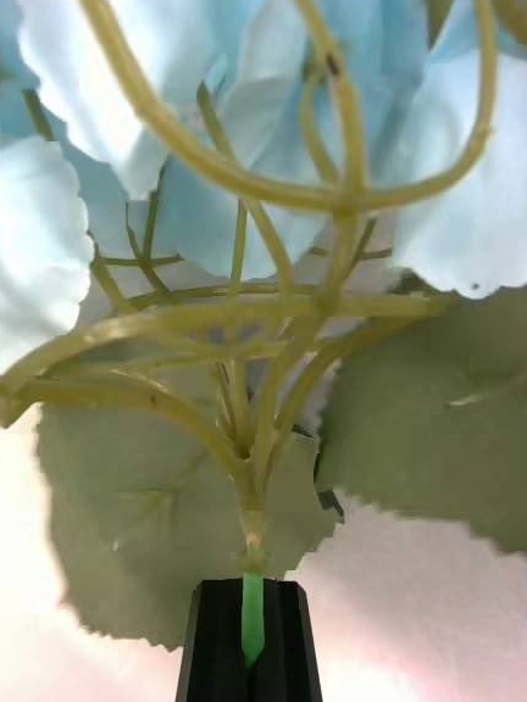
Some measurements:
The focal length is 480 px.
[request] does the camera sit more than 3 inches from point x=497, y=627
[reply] yes
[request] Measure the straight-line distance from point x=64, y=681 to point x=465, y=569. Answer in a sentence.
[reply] From point x=64, y=681 to point x=465, y=569 it is 5.2 inches.
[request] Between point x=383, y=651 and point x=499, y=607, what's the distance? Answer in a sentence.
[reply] The segment joining point x=383, y=651 and point x=499, y=607 has a length of 1.5 inches.
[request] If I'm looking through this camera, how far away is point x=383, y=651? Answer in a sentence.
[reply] Point x=383, y=651 appears at a camera distance of 5.9 inches.
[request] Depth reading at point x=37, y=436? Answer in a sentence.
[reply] From the viewpoint of this photo, point x=37, y=436 is 5.5 inches away.
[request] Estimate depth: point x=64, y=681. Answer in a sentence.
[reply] Looking through the camera, point x=64, y=681 is about 5.8 inches away.
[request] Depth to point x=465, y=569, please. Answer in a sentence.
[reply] The distance between the camera and point x=465, y=569 comes out to 5.9 inches.
